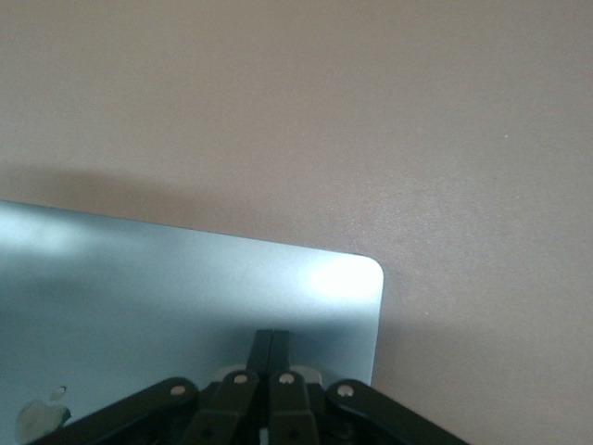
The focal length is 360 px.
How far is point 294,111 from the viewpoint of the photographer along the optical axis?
0.196 metres

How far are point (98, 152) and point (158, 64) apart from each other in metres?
0.064

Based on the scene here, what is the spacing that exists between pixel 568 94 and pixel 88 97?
26.6 centimetres

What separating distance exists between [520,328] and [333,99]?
0.473 feet

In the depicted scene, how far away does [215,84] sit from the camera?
206 mm

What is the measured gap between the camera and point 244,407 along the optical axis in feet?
0.337

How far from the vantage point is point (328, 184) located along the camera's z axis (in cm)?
18.6

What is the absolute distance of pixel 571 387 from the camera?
15.3cm

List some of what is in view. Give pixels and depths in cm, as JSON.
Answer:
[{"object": "lid", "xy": [186, 279], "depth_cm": 17.8}]

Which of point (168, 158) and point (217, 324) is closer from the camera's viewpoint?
point (217, 324)

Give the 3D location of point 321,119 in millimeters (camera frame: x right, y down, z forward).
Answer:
(12, -56, 193)

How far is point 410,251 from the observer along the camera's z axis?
0.174 m

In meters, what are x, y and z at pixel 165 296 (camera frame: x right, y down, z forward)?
(-0.066, 0.036, 0.178)

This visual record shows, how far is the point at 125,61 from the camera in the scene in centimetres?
21.9

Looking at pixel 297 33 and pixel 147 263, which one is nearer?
pixel 147 263

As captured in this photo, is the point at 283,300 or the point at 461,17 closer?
the point at 283,300

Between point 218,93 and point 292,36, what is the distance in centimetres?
5.3

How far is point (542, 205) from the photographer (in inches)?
6.61
